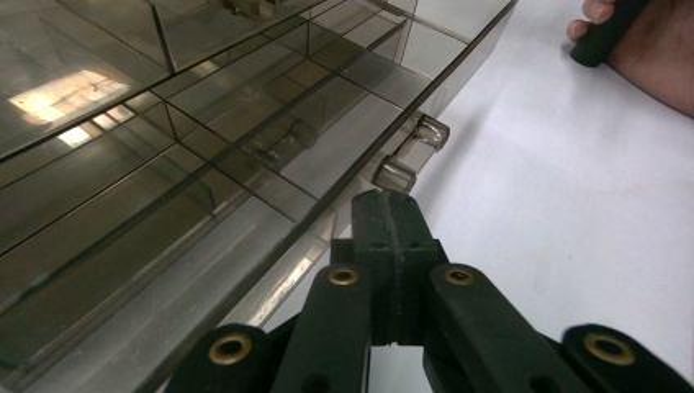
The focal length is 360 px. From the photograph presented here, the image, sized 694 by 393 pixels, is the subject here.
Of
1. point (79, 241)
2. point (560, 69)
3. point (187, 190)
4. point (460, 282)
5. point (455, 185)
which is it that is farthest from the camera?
point (560, 69)

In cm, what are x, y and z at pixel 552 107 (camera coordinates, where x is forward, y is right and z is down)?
(23.6, 13.7, -6.0)

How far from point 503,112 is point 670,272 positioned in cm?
12.0

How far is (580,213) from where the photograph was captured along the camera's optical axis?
184mm

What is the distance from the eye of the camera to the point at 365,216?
0.094 m

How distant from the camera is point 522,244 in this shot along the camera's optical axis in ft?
0.548

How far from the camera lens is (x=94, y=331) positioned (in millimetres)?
101

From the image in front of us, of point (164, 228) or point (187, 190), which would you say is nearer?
point (164, 228)

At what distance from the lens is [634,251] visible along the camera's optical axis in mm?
175

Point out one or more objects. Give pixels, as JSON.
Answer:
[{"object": "small clear handle", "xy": [413, 151]}]

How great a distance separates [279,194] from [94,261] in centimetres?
7.4

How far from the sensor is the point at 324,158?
18.2 centimetres

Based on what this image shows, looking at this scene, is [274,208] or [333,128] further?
[333,128]

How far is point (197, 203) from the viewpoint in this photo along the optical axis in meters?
0.152

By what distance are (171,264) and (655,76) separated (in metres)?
0.335

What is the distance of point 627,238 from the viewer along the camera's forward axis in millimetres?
180

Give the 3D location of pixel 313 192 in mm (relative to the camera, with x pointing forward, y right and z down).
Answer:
(168, -16, -2)

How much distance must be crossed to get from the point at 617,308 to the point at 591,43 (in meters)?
0.209
